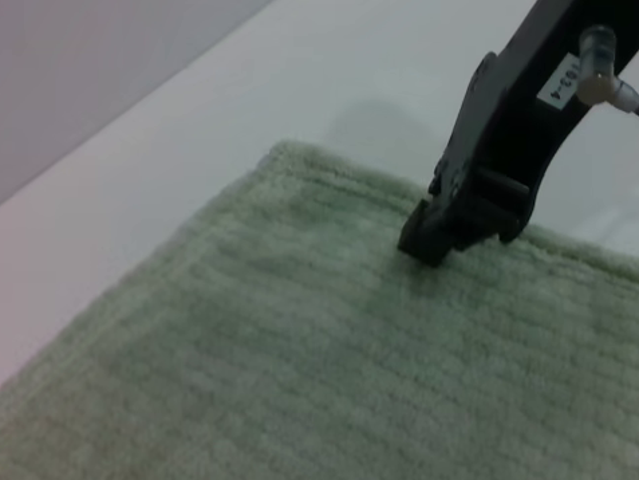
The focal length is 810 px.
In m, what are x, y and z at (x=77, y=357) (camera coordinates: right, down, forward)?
(-0.097, 0.047, 0.333)

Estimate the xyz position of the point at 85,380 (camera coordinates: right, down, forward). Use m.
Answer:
(-0.091, 0.054, 0.324)

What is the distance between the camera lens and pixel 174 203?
397mm

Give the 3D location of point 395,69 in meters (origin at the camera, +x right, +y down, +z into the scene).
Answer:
(0.042, -0.094, 0.445)

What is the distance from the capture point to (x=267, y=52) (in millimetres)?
480

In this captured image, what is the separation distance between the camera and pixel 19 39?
1.287 ft

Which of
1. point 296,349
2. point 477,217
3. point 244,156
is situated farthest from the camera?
point 244,156

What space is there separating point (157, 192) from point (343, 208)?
0.323 ft

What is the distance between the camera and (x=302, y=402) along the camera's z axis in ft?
0.983

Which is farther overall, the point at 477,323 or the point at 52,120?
the point at 52,120

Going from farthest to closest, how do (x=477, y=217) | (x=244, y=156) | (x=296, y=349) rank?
1. (x=244, y=156)
2. (x=296, y=349)
3. (x=477, y=217)

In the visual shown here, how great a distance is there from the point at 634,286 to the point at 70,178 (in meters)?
0.277

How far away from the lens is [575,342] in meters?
0.297

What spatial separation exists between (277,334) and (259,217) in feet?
0.226

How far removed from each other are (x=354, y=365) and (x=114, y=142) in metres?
0.207

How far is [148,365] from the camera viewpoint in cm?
32.4

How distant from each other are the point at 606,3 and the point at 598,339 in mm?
131

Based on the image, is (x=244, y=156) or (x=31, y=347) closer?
(x=31, y=347)

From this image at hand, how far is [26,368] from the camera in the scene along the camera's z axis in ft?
1.099

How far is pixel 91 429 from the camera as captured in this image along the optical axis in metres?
0.307

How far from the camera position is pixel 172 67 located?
476 mm

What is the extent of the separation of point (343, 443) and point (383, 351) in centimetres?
4.0

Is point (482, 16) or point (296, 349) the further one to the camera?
point (482, 16)
